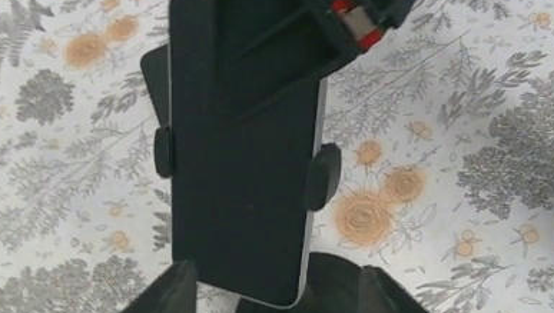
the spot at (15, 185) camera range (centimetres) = 54
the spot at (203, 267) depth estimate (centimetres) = 31
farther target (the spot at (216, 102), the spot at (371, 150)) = spot at (371, 150)
